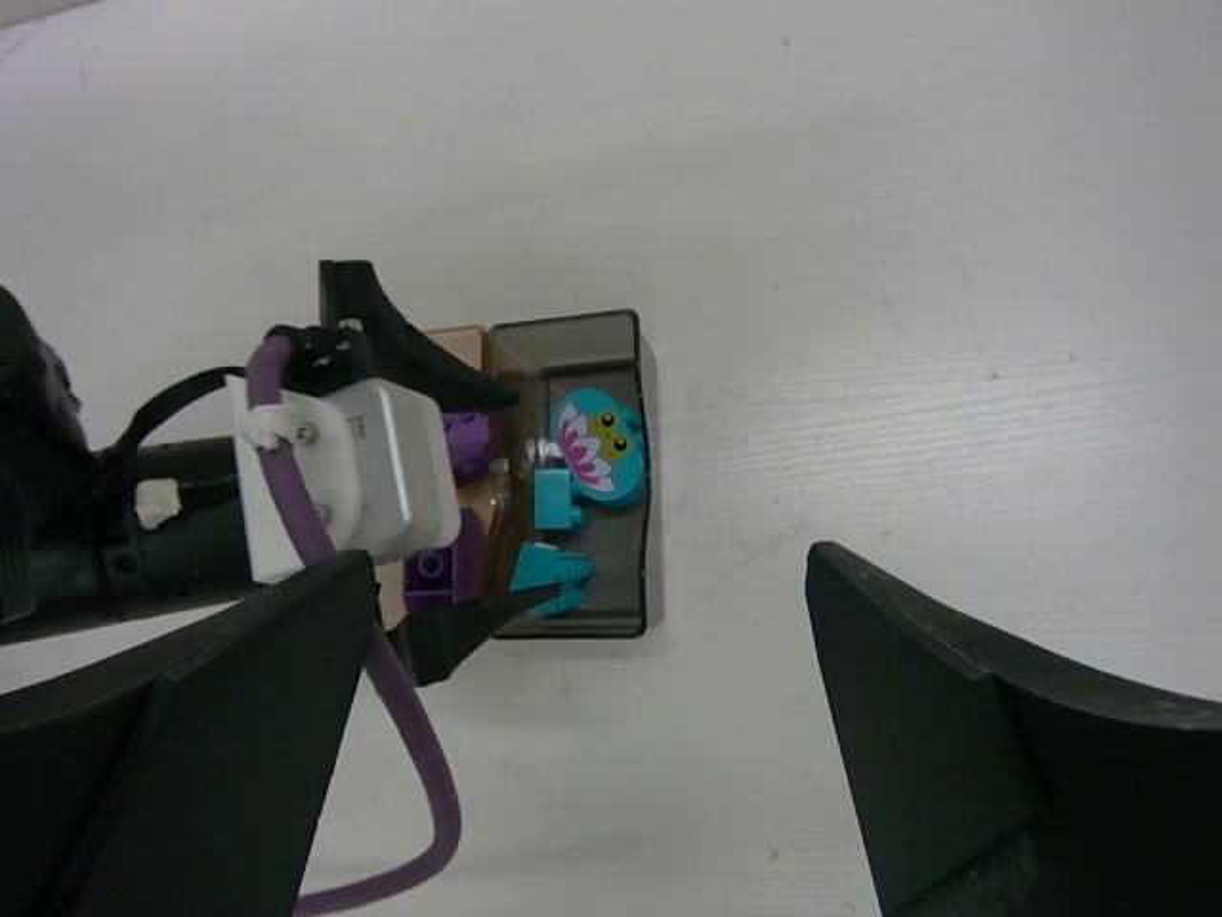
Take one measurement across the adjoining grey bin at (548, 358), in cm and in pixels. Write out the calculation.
Actual span ≈ 8.0 cm
Opposite edges: (510, 474), (657, 474)
Apparent span = 657 - 510 = 147 px
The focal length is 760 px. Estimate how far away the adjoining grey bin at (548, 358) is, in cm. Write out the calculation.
Depth = focal length × actual span / apparent span = 760 × 8.0 / 147 = 41.4 cm
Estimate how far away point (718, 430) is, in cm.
41.9
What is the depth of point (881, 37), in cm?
43.0
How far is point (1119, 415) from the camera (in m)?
0.369
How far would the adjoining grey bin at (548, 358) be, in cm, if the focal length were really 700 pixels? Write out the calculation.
Depth = focal length × actual span / apparent span = 700 × 8.0 / 147 = 38.1 cm
